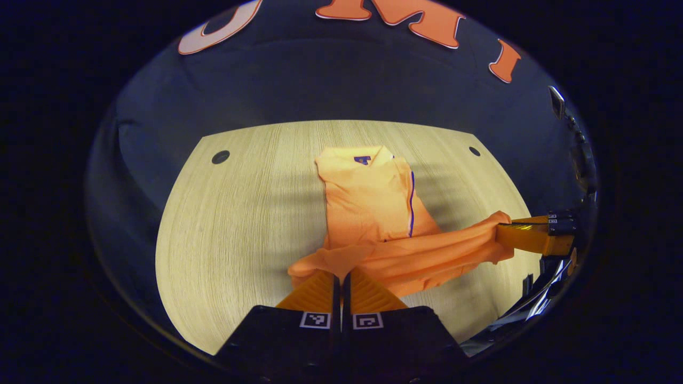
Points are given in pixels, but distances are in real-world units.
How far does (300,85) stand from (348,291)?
20.66 inches

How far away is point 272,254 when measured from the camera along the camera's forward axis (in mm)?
265

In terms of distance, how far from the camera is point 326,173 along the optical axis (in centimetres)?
36.6

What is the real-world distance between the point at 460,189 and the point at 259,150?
22.47 inches

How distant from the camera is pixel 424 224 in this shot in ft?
1.02

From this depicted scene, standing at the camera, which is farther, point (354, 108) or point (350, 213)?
point (354, 108)

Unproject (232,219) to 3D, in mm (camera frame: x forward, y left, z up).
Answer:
(298, 224, -55)

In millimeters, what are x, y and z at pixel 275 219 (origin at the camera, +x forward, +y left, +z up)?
(305, 125, -51)

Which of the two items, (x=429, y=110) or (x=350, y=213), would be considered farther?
(x=429, y=110)

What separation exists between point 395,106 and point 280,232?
0.52 metres

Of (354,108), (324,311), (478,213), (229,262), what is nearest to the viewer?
(324,311)

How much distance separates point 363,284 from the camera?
112 millimetres

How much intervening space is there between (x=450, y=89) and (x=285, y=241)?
0.63 metres

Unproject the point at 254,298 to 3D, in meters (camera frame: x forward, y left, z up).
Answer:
(0.211, 0.146, -0.198)

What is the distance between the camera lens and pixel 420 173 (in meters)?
0.41

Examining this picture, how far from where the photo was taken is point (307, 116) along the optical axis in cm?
49.4

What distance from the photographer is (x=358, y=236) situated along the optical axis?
28.7cm

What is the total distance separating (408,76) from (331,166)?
0.37 meters

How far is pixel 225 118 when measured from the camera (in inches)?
16.44

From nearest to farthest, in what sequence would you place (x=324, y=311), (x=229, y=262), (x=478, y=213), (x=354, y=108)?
1. (x=324, y=311)
2. (x=229, y=262)
3. (x=478, y=213)
4. (x=354, y=108)

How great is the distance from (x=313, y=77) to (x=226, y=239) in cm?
50.2

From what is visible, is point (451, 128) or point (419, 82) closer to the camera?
point (419, 82)

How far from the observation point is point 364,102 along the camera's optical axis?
1.485ft
